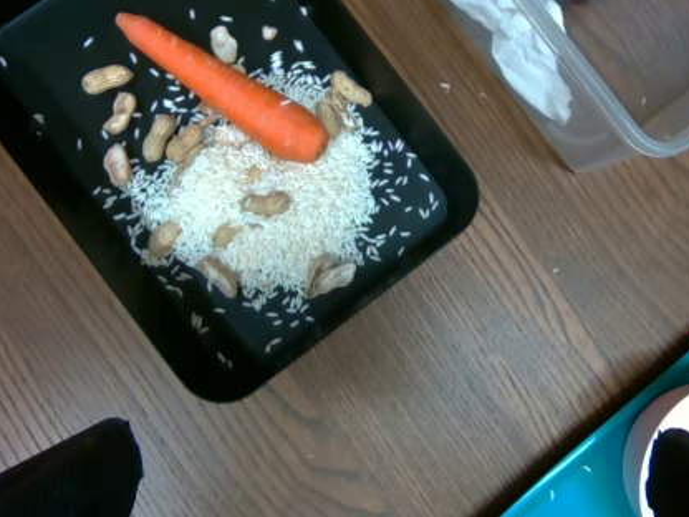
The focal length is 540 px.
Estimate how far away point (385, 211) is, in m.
0.319
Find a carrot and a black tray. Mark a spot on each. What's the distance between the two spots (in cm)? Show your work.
Carrot: at (279, 123), depth ≈ 28.7 cm
Black tray: at (222, 365), depth ≈ 30.7 cm
Offset across the image ≈ 13.8 cm
Depth offset = 30.7 − 28.7 = 2.0 cm
Distance = √(offset across the image² + depth offset²) = √(13.8² + 2.0²) = 13.9 cm
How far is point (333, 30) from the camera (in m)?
0.315
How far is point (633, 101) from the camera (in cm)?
33.8
